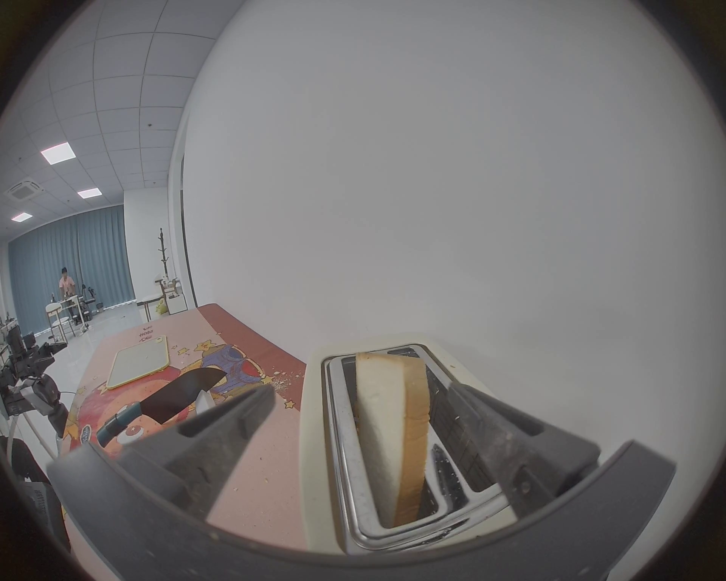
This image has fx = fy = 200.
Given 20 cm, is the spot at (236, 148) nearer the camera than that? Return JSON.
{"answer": false}

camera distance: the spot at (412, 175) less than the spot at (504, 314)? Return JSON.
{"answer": false}

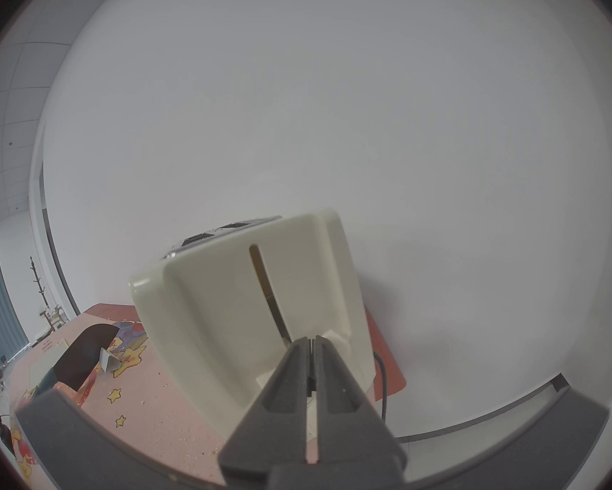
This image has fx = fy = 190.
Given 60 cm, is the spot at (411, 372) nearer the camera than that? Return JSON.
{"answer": true}

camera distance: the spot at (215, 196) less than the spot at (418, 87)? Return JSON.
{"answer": false}

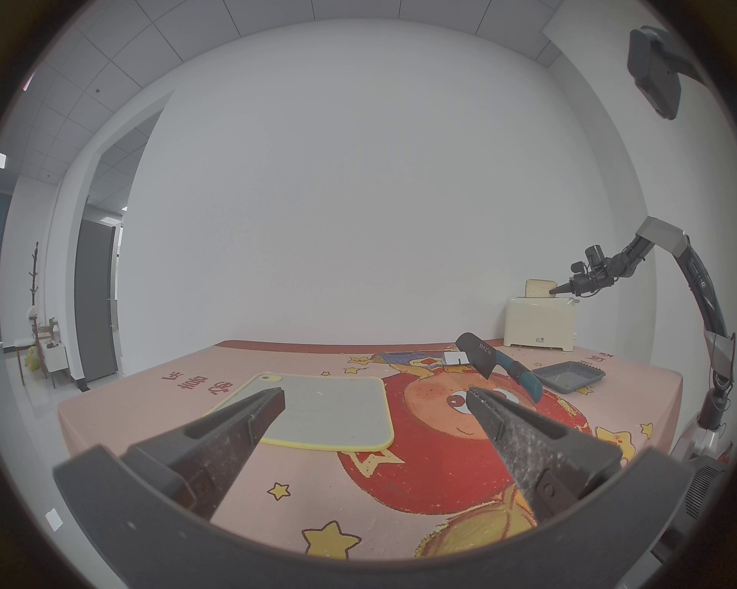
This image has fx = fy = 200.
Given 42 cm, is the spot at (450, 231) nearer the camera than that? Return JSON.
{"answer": false}

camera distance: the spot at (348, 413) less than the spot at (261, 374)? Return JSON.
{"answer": true}

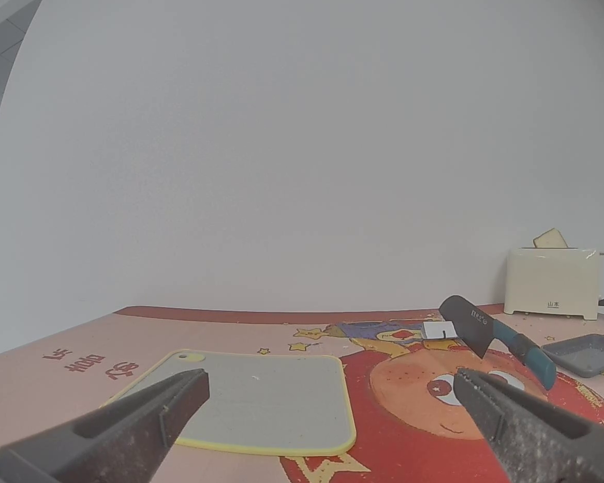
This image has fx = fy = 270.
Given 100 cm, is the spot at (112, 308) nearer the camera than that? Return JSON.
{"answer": true}

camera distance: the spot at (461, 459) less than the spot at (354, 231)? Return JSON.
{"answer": true}

